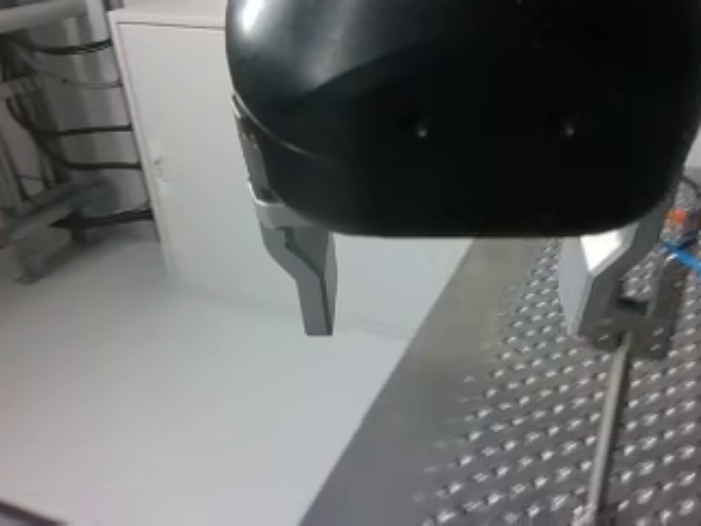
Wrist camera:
Between the spot at (443, 415) and the clip at pixel (642, 323), the nearer to the camera turns out to be the clip at pixel (642, 323).
From where the picture was taken, the spot at (277, 476) is about 1251 millimeters away.
The z-distance from the camera to the spot at (134, 386) is 1497 millimeters.
The distance between the lens and the spot at (58, 145) is 1932 millimeters.
The distance from the camera to the spot at (579, 478) is 335 millimeters.
